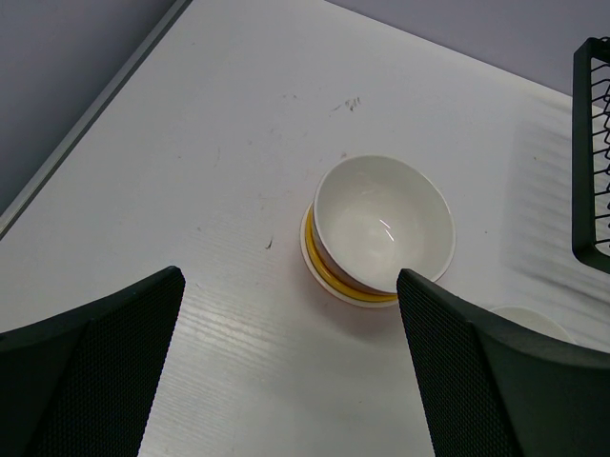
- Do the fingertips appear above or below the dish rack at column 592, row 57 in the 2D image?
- below
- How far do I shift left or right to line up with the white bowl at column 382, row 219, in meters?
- right 0.074 metres
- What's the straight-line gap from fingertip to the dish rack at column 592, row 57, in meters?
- 0.415 metres
